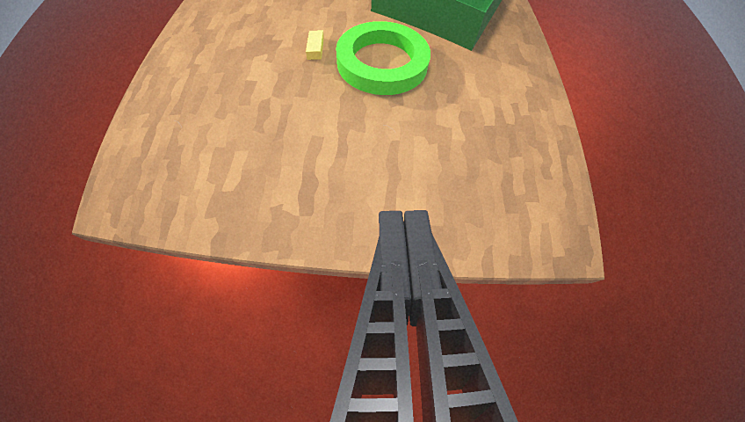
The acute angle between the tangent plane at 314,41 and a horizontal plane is 0°.
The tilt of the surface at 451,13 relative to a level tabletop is 90°.
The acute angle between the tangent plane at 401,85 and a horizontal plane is 90°.
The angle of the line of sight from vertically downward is 20°.
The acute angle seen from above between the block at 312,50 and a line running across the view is 89°.
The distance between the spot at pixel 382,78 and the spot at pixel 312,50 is 10.5 centimeters.
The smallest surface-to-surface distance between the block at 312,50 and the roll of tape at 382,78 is 2.1 centimeters.
